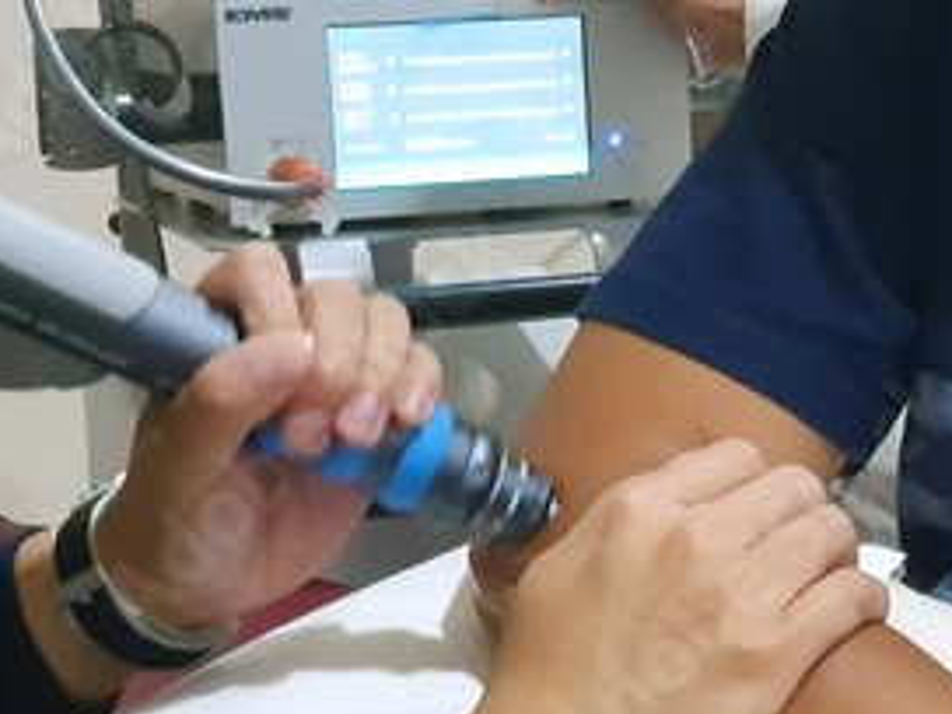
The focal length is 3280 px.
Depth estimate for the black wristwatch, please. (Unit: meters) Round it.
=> 1.3 metres
